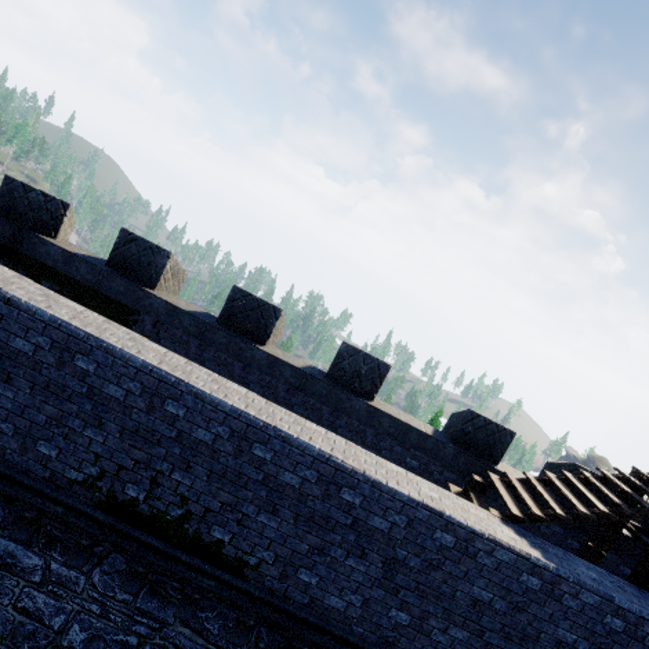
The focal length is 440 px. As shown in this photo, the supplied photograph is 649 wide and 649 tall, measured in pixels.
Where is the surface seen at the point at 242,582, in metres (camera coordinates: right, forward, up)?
(-1.27, 6.97, -4.09)

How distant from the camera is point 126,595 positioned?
781cm

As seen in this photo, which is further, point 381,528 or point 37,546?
point 37,546

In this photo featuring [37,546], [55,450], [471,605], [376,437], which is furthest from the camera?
[376,437]

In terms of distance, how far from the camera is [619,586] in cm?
679

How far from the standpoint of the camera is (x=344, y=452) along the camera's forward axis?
703 cm

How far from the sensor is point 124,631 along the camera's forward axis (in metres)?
7.87

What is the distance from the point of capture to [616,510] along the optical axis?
718cm

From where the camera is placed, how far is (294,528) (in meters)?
6.82

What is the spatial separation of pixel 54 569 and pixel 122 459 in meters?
2.74

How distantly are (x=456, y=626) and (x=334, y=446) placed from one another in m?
3.44

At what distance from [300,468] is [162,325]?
5.96 m

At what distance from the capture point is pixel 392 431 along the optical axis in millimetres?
10545

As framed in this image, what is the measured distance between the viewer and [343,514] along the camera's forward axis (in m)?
6.71

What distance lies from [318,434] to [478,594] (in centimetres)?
357

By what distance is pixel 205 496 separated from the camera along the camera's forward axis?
697 centimetres

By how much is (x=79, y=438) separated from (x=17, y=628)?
13.2 feet

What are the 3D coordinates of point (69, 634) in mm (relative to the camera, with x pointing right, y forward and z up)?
(-4400, 7993, -5447)

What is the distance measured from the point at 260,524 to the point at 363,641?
2533 millimetres

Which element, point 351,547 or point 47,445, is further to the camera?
point 47,445

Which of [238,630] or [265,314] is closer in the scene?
[238,630]

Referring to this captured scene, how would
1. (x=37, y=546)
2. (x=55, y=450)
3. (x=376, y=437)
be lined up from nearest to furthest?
1. (x=55, y=450)
2. (x=37, y=546)
3. (x=376, y=437)

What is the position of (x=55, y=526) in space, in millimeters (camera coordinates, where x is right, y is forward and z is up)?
(-4494, 7862, -3462)
